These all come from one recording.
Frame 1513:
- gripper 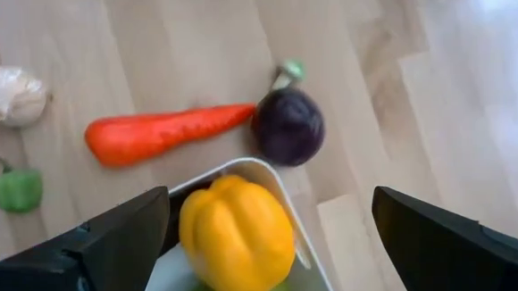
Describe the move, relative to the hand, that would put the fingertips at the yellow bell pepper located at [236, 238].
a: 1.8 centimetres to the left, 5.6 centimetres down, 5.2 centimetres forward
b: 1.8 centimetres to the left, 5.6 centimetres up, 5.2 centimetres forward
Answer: a
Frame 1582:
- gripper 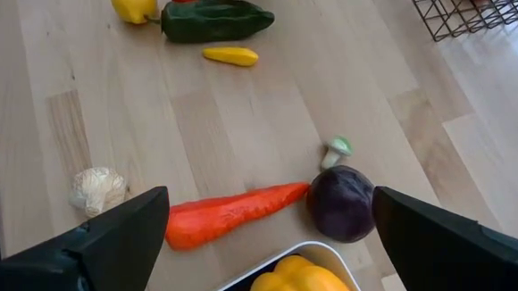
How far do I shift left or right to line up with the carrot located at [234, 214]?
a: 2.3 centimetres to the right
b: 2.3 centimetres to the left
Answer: b
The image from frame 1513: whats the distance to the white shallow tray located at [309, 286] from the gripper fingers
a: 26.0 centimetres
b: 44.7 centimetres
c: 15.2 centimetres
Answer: c
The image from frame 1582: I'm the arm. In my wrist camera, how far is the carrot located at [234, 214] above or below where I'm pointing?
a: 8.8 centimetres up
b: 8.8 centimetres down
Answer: b
